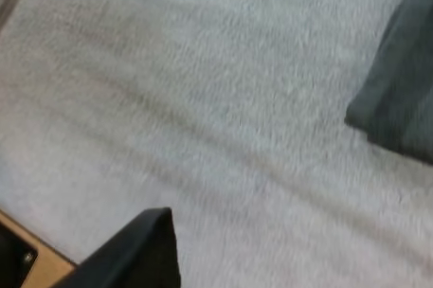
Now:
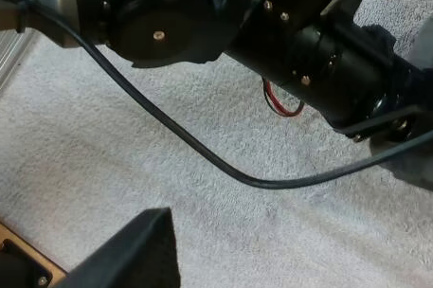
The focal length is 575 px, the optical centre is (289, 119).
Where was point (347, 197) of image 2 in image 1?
[338, 169]
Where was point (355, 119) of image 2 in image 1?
moved
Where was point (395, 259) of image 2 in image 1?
[388, 231]
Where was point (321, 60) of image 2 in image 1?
moved
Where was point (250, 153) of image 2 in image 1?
[237, 125]
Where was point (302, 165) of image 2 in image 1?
[291, 137]
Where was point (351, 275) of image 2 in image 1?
[343, 248]
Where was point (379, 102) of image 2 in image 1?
moved
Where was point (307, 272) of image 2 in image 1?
[298, 246]
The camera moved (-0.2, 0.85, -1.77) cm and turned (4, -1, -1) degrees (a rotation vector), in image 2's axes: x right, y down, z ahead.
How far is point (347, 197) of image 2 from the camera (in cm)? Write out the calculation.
In image 1: (338, 169)
Lens distortion: small
With the camera's turn undone = (338, 169) rotated by (-4, 1, 1) degrees = (347, 211)
Shift in y = 211 - 197 = 14 px
Pixels from centre = 211 - 119 = 92 px
Depth = (focal length * move down - pixels from centre * move ahead) / shift = (575 * 0.85 - 92 * (-1.77)) / 14 = (488.75 - (-162.84)) / 14 = 651.59 / 14 = 46.5 cm
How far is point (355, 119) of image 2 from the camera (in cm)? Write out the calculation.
In image 1: it moved, so can't triangulate
Estimated depth: about 37.3 cm
